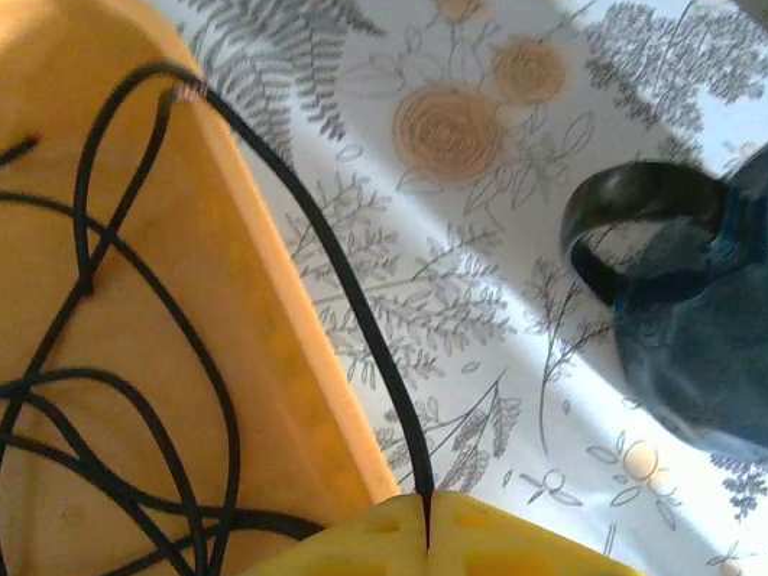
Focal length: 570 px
Which side of the image centre is crowded by the blue cup at (744, 307), left or right?
right
Which direction, left or right, do you sweep the blue cup at (744, 307) to get it closer to the gripper, as the camera sees it?
left
